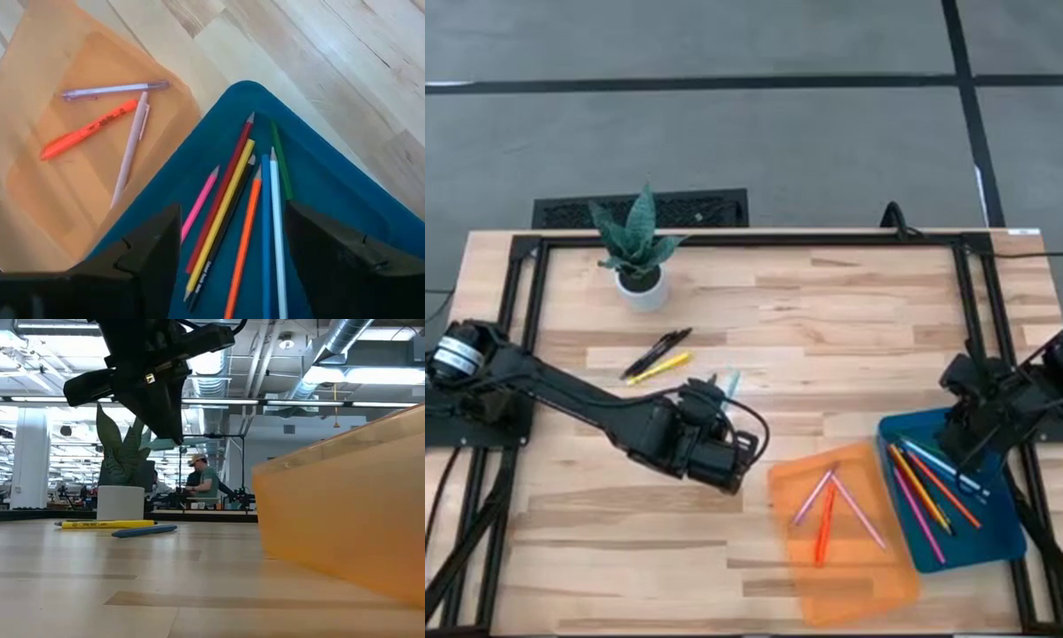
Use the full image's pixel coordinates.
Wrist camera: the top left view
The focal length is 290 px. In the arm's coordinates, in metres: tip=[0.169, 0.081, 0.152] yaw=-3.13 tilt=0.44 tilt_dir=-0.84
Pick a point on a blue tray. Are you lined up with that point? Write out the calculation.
Blue tray: pixel (346, 190)
Going straight down, the gripper lands at: (267, 176)
Gap right in the image ≈ 0.069 m
Gap up in the image ≈ -0.012 m
Image right, in the arm's axes = (cos(yaw), sin(yaw)) = (cos(-3.13), sin(-3.13)) = (-1.000, -0.012)
Image up, in the arm's axes = (-sin(yaw), cos(yaw)) = (0.012, -1.000)
Move = gap right · image right + gap up · image up = 0.069 · (-1.000, -0.012) + (-0.012) · (0.012, -1.000) = (-0.069, 0.011) m
Goal = tip + move = (0.169, 0.081) + (-0.069, 0.011) = (0.100, 0.092) m
Distance to move = √((-0.069)² + 0.011²) = 0.070 m
Lined up (within 0.02 m)? 0.070 ≥ 0.02, so no
